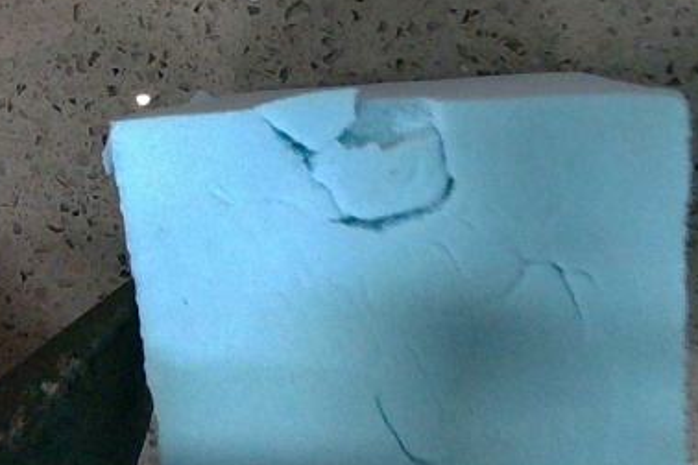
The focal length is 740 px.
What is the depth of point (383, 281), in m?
0.07
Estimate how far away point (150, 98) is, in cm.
12.9
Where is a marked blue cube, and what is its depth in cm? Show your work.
Position in the image: (410, 286)
Opposite edges: (143, 336), (684, 336)
Size in pixels = 684 − 143 = 541 px
Physical size ≈ 5.4 cm
Distance from the camera = focal length × physical size / size in pixels = 740 × 5.4 / 541 = 7.4 cm
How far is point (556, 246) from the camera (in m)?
0.07
